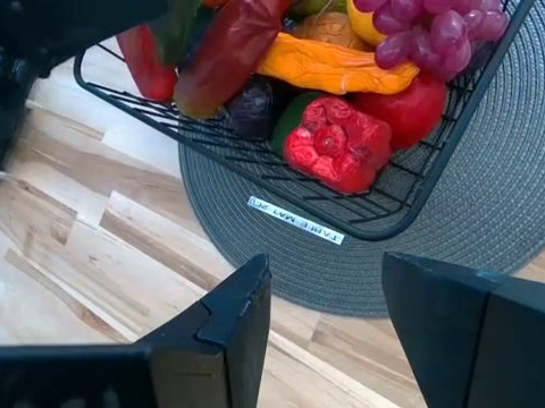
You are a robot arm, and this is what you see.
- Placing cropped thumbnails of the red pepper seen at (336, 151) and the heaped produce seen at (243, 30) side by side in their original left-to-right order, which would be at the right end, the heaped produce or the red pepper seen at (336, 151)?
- the red pepper
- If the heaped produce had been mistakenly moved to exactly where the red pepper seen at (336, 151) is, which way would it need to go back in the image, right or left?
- left
